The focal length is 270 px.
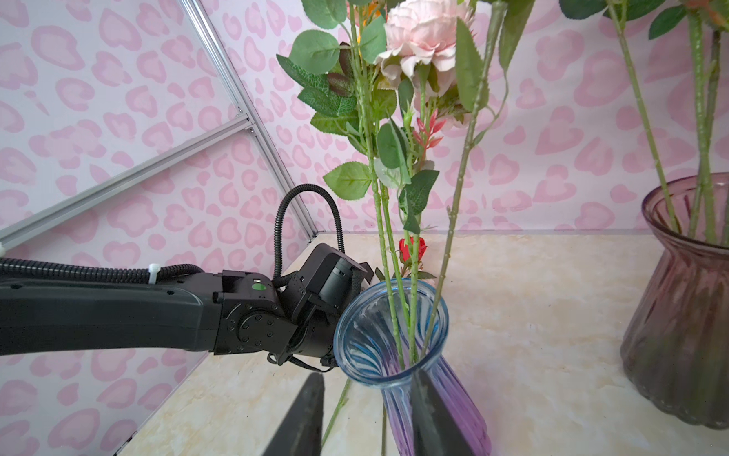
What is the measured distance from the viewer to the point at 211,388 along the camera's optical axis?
55.9 centimetres

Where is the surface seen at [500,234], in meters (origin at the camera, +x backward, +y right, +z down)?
(-0.597, 0.297, 0.015)

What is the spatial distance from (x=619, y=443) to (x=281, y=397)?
0.460m

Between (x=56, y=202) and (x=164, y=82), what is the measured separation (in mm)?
331

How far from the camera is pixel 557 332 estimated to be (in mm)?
387

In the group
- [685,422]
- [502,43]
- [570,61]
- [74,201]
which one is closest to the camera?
[502,43]

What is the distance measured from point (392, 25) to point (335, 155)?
0.577 m

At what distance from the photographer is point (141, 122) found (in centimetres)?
62.5

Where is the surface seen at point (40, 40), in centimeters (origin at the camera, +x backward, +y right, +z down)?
(-51.0, -59.9, -32.5)

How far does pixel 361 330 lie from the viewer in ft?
0.841

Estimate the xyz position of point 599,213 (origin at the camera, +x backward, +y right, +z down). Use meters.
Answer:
(-0.509, 0.439, -0.026)

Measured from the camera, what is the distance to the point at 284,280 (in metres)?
0.338

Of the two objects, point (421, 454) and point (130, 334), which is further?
point (130, 334)

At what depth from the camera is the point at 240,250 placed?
80.8 centimetres

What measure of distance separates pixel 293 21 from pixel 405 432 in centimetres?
72.8

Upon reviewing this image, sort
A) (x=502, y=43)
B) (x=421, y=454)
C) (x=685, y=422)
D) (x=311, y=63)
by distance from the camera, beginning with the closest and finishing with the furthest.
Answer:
(x=421, y=454) < (x=502, y=43) < (x=311, y=63) < (x=685, y=422)

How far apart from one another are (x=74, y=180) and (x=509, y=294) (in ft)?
2.785

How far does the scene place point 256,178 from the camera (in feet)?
2.786

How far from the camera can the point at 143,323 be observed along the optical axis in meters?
0.230

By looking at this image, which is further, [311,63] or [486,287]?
[486,287]

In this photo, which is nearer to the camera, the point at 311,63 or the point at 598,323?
the point at 311,63

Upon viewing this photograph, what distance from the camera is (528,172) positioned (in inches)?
20.95

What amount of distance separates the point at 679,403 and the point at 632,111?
373 mm
